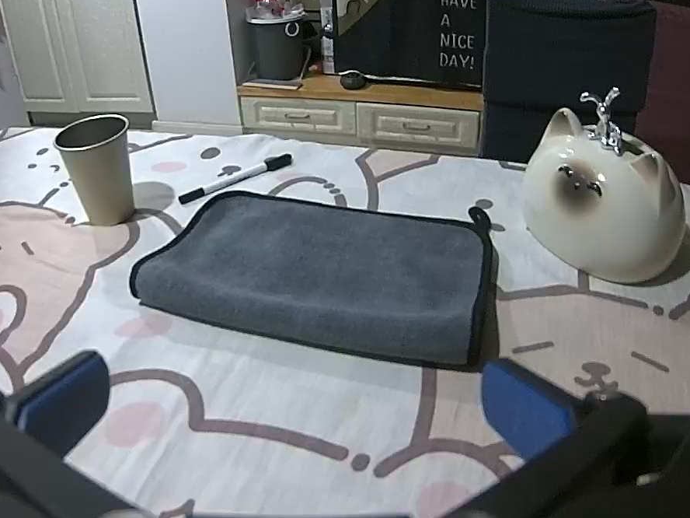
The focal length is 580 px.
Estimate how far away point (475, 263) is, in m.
0.503
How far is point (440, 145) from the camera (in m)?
2.231
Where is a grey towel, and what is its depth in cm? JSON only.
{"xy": [346, 280], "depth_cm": 50.2}
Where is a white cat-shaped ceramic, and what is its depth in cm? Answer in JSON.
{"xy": [601, 199], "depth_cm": 45.5}
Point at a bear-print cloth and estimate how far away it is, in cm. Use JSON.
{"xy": [217, 420], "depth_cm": 39.6}
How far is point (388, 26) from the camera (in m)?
2.133
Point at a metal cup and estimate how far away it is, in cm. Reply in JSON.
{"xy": [113, 181], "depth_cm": 59.7}
